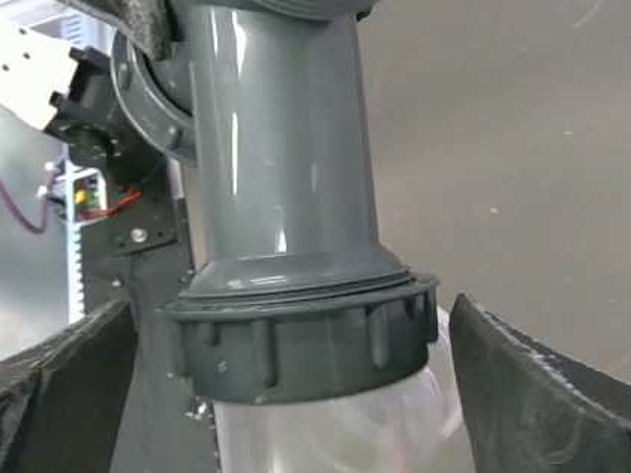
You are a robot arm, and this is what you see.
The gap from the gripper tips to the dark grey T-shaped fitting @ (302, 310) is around 0.041 metres.
